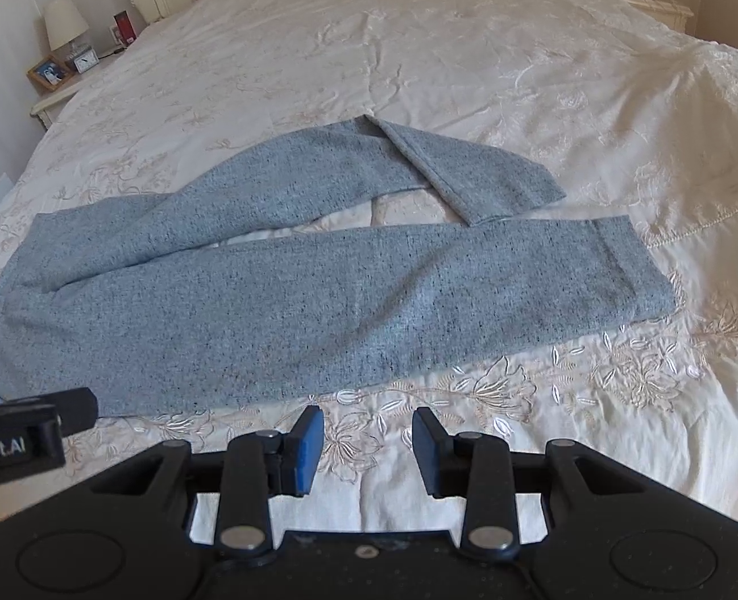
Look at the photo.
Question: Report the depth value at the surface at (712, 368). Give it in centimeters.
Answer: 29.7

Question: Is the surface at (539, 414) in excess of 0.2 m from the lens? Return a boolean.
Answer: True

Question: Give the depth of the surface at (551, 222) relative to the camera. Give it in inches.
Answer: 16.6

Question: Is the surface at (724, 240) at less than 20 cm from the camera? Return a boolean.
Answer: False

